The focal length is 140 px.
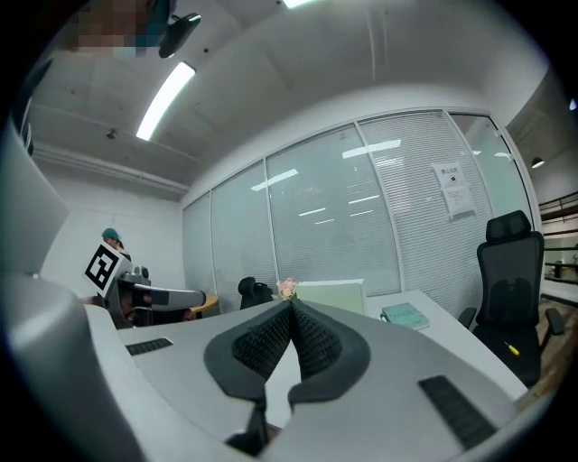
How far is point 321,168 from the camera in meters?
1.308

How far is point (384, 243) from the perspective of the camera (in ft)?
3.312

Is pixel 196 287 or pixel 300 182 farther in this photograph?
pixel 196 287

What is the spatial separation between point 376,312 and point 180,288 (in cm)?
314.7

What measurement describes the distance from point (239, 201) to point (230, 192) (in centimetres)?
27.0

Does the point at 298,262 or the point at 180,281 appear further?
the point at 180,281

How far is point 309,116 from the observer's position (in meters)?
1.427

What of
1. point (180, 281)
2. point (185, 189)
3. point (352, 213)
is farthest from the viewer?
point (185, 189)

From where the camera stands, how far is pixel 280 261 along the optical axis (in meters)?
1.409

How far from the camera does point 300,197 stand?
54.31 inches

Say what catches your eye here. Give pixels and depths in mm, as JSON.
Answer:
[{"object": "book", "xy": [406, 315], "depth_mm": 517}]

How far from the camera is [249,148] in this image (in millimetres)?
1793

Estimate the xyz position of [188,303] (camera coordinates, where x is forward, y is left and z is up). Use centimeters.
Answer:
(14.8, 13.9, -9.7)

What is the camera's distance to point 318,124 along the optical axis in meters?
1.366

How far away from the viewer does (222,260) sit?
70.55 inches

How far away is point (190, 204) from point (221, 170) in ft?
3.575

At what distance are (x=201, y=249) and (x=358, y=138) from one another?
2.673 meters

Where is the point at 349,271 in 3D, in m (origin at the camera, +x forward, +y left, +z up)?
(1.115, -0.504, -0.340)
